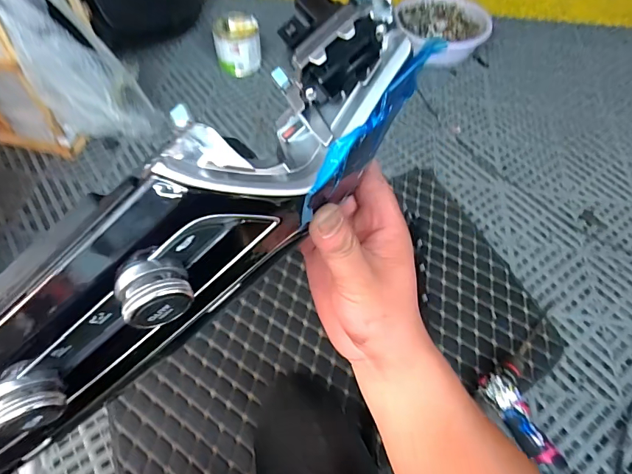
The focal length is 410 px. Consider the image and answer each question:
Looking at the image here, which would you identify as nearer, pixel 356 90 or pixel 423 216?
pixel 356 90

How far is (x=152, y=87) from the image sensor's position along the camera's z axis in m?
1.465

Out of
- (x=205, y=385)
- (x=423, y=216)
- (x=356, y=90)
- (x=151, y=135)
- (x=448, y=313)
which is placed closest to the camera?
(x=356, y=90)

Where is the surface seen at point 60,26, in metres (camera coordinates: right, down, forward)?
(-0.678, -0.559, 1.045)

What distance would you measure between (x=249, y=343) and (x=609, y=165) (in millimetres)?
1299

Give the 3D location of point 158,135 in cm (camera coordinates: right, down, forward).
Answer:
(-54.1, -34.6, 137.2)

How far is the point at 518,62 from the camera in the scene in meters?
1.673

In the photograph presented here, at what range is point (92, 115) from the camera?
120.5 cm

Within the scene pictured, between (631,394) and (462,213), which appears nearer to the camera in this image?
(631,394)

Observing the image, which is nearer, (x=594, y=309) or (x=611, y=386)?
(x=611, y=386)

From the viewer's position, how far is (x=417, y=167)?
132.9cm

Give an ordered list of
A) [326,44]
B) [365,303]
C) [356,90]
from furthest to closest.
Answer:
[365,303] → [356,90] → [326,44]

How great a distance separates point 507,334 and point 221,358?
0.687 meters

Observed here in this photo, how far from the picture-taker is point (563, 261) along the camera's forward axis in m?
1.166

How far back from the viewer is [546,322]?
1.047 metres

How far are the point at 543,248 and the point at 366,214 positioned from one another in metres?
1.081

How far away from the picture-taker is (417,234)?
45.67 inches

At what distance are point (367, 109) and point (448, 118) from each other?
4.538 ft

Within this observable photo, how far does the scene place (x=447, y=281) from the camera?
1091 millimetres

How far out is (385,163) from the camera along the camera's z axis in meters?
1.345

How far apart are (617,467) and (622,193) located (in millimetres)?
814

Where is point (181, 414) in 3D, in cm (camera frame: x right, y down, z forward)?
(-29.1, 38.3, 88.0)

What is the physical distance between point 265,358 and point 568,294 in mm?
807
